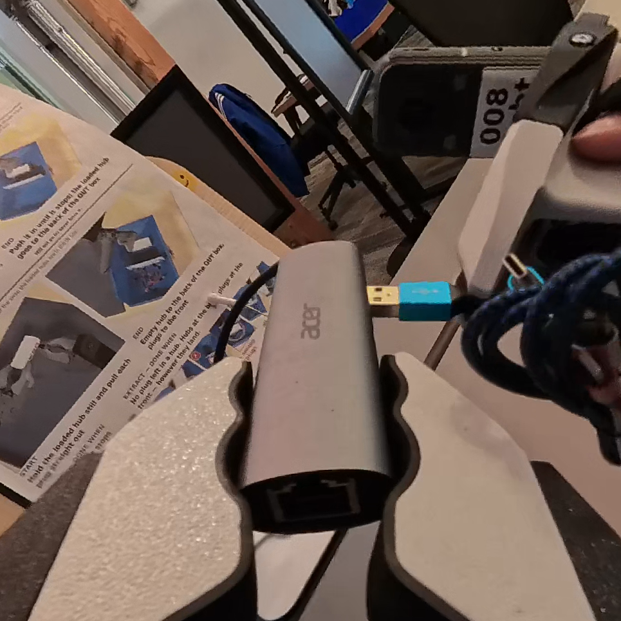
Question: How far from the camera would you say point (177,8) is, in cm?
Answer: Its depth is about 528.9 centimeters.

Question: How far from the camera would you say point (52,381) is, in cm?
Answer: Its depth is about 39.3 centimeters.

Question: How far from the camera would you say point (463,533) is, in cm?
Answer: Its depth is about 7.3 centimeters.

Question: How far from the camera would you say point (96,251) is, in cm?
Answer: Its depth is about 44.2 centimeters.

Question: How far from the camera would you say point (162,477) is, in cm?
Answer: Its depth is about 8.5 centimeters.

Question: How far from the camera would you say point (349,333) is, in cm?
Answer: Its depth is about 12.2 centimeters.

